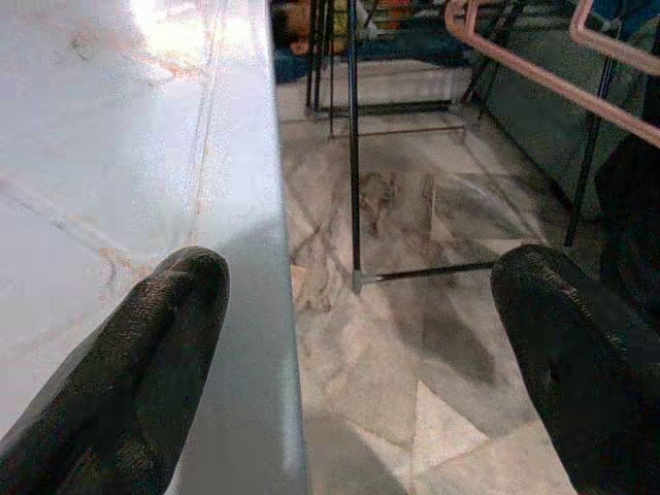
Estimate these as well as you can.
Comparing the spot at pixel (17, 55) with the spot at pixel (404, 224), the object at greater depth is the spot at pixel (404, 224).
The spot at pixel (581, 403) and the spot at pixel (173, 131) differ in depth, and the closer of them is the spot at pixel (581, 403).
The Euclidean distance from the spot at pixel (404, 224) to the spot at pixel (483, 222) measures 228 mm.
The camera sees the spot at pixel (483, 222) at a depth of 1202 mm.
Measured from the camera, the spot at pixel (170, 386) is 69 mm away.
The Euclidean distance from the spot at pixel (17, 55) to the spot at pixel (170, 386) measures 268 mm.
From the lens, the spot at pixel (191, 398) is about 79 mm away.
